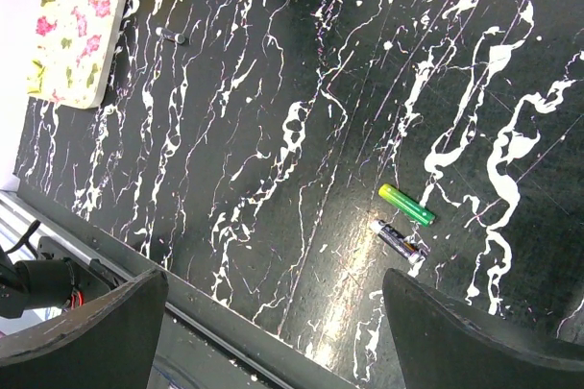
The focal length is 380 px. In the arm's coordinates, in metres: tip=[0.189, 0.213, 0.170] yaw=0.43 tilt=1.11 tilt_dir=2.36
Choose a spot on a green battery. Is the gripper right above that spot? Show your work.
Green battery: pixel (399, 200)
Going straight down, the gripper lands at: (400, 277)
Error right in the image ≈ 0.005 m
Error up in the image ≈ 0.055 m
Image right, in the arm's axes = (cos(yaw), sin(yaw)) = (cos(0.43), sin(0.43)) = (0.909, 0.417)
Image up, in the arm's axes = (-sin(yaw), cos(yaw)) = (-0.417, 0.909)
Move = error right × image right + error up × image up = 0.005 × (0.909, 0.417) + 0.055 × (-0.417, 0.909) = (-0.018, 0.052) m
Goal = tip + move = (0.189, 0.213) + (-0.018, 0.052) = (0.171, 0.265) m
Length of the move = √((-0.018)² + 0.052²) = 0.055 m
Lined up (within 0.02 m)? 0.055 ≥ 0.02, so no
